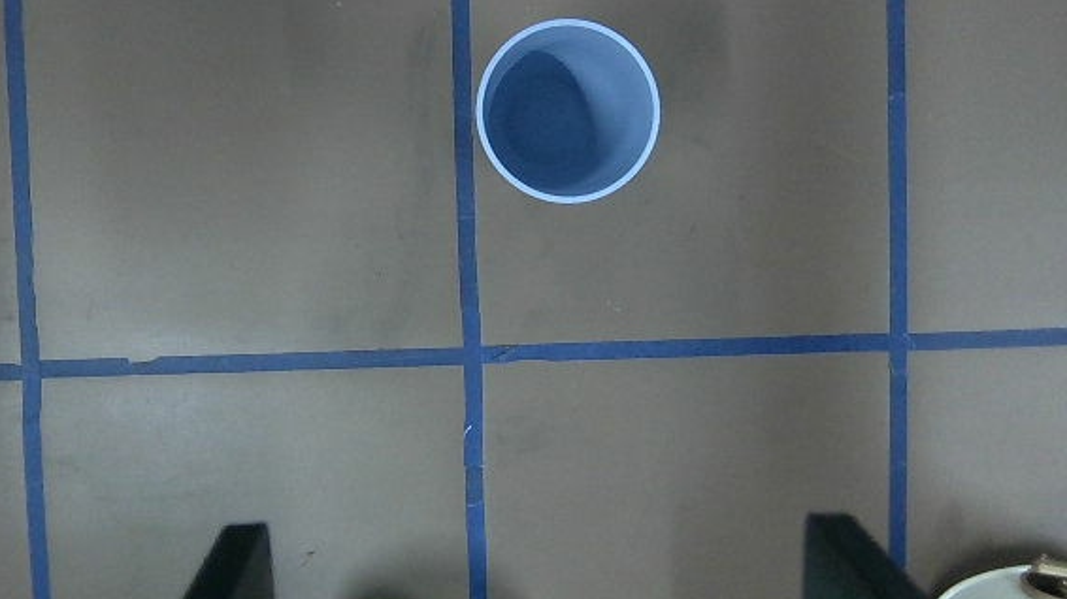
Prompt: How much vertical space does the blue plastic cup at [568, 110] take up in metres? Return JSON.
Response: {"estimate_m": 0.095}

